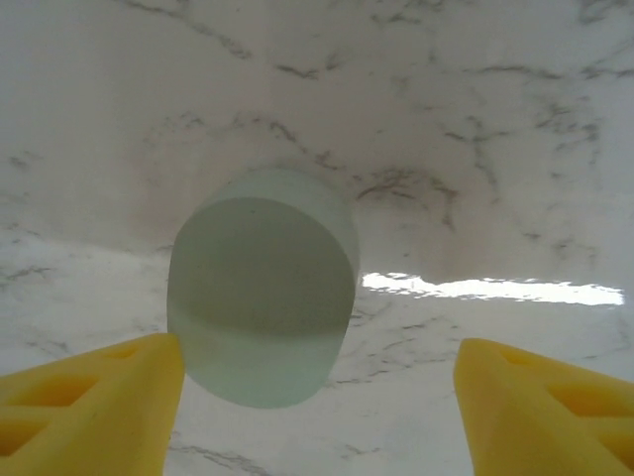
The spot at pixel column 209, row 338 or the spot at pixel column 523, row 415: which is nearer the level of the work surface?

the spot at pixel column 209, row 338

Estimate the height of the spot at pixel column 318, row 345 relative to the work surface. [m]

0.025 metres

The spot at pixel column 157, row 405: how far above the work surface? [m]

0.040 metres

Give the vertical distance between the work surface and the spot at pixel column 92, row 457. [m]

0.058 metres

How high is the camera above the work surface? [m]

0.092 metres

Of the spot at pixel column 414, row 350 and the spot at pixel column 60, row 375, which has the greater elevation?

the spot at pixel column 60, row 375

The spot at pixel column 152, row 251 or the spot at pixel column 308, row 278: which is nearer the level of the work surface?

the spot at pixel column 152, row 251

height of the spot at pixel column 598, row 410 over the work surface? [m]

0.042 metres

